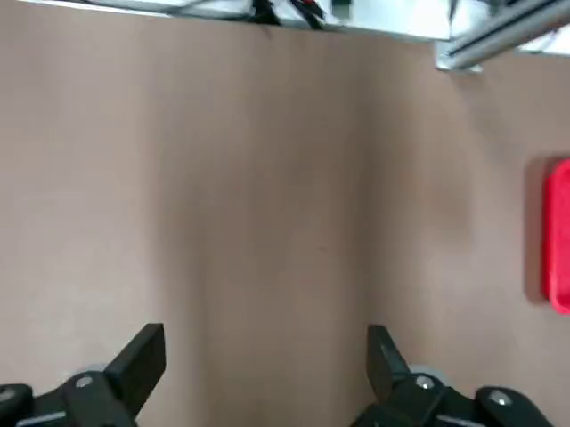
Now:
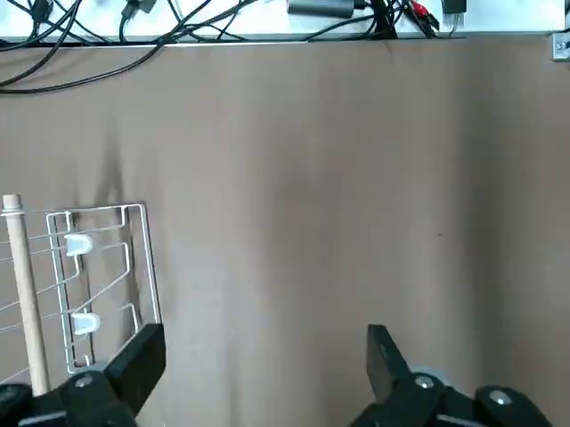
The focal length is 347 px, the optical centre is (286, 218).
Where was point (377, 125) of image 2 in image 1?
[254, 123]
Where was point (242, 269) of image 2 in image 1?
[84, 294]
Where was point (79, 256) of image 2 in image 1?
out of view
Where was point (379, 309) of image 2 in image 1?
[255, 331]
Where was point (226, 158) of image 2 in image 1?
[60, 154]
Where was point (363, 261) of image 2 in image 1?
[237, 278]
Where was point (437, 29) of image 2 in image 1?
[323, 20]
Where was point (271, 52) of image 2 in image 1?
[122, 24]
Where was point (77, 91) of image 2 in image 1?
out of view
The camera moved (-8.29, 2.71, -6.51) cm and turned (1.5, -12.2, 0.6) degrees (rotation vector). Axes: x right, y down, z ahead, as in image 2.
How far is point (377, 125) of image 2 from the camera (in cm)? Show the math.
Same point in image 1: (254, 123)
Lens distortion: small
Without the rotation = (254, 123) rotated by (-1.5, 12.2, -0.6) degrees = (327, 132)
Disparity in x = 327 − 377 = -50 px
Pixels from centre = 327 − 286 = 41 px
Depth = (focal length × move right − pixels from centre × move ahead) / disparity = (347 × (-8.29) − 41 × (-6.51)) / (-50) = (-2876.63 − (-266.91)) / (-50) = -2609.72 / (-50) = 52.2 cm
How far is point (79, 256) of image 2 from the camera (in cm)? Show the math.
Same point in image 1: out of view, so can't triangulate
Depth ≈ 49.2 cm
